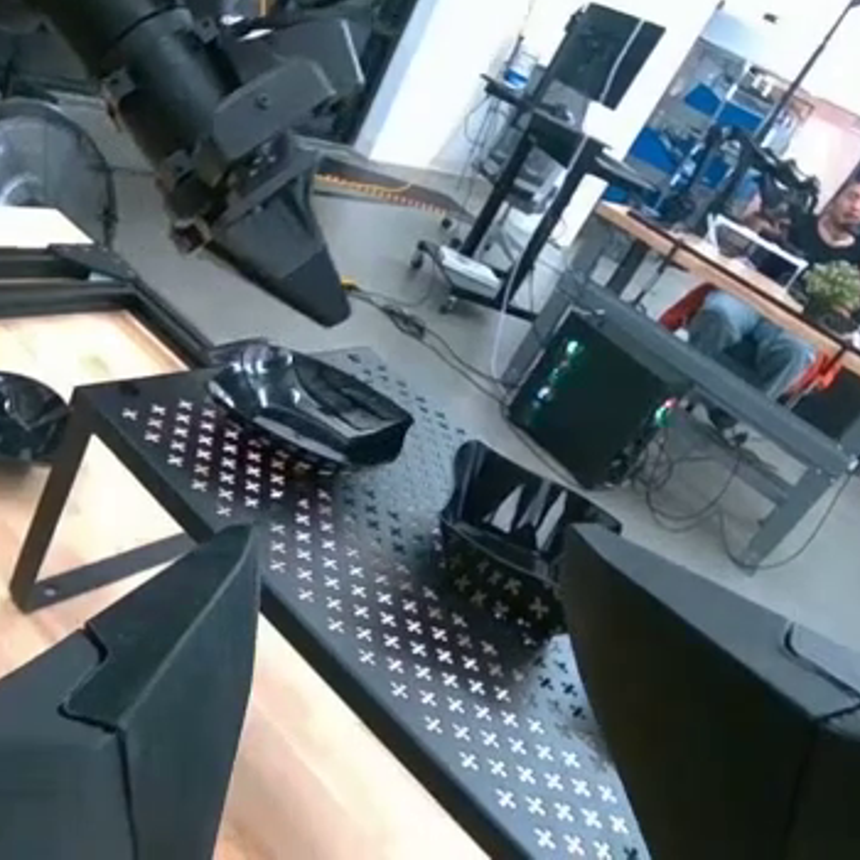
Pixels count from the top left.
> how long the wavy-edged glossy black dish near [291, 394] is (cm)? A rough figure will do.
10
